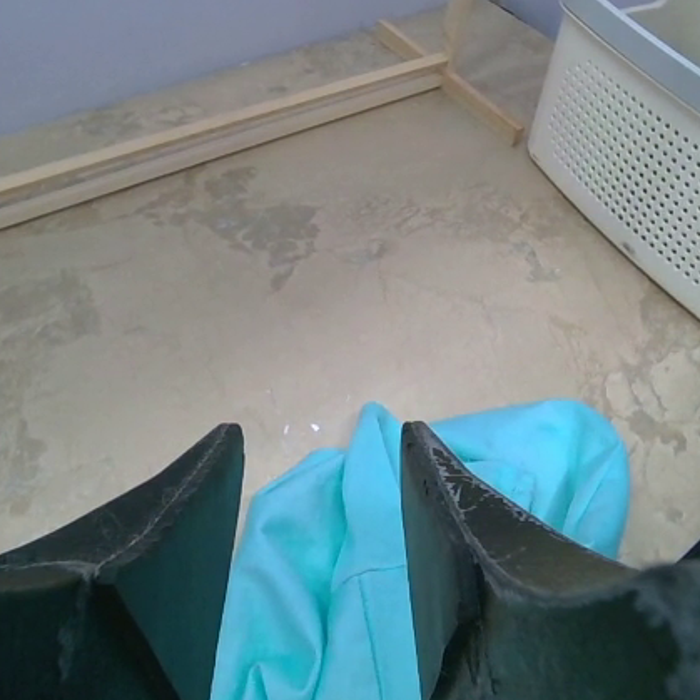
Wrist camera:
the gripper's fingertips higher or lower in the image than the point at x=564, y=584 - higher
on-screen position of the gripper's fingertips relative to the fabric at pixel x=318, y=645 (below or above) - above
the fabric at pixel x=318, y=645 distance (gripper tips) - 11 in
